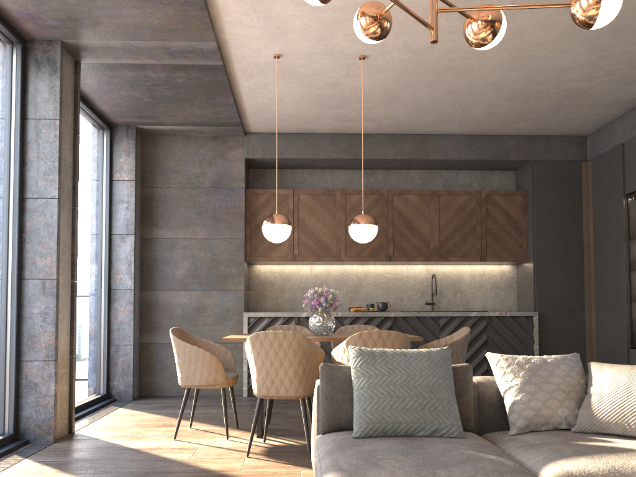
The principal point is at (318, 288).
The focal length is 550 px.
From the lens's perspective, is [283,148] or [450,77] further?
[283,148]

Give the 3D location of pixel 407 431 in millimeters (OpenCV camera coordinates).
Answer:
(410, 651, 2505)

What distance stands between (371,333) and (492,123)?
12.1ft

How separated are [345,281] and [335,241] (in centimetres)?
60

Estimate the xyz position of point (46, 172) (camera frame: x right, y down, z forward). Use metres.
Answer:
(-2.02, -0.86, 4.08)

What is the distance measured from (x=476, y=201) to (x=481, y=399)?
421 centimetres

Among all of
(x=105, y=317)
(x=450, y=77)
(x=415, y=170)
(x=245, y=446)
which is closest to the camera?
(x=245, y=446)

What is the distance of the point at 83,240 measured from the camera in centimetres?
533

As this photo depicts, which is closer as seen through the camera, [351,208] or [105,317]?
[105,317]

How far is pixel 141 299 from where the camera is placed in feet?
20.6

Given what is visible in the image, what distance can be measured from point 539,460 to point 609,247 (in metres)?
4.63

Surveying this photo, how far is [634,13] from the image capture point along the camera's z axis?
3877 millimetres

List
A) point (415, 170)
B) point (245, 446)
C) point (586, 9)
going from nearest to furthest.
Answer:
point (586, 9) < point (245, 446) < point (415, 170)

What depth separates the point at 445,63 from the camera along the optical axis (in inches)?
183

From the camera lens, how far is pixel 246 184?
6.65m

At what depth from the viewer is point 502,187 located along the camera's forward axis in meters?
6.99

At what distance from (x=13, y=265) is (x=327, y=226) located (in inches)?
138

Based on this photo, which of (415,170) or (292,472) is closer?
(292,472)

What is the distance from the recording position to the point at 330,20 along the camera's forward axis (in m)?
3.95

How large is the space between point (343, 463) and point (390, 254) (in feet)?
15.0

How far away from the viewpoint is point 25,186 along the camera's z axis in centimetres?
407

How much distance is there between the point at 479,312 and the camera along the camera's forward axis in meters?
6.31

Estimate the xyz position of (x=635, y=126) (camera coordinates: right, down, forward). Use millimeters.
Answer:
(3266, -1670, 5639)
